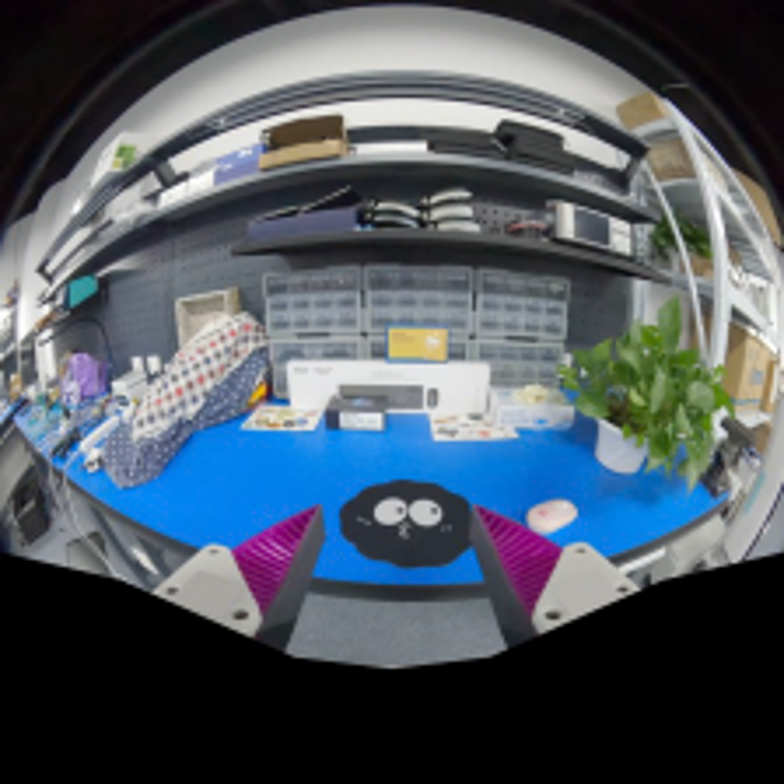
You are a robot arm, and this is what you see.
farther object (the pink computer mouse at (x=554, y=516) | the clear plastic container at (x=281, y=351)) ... clear plastic container
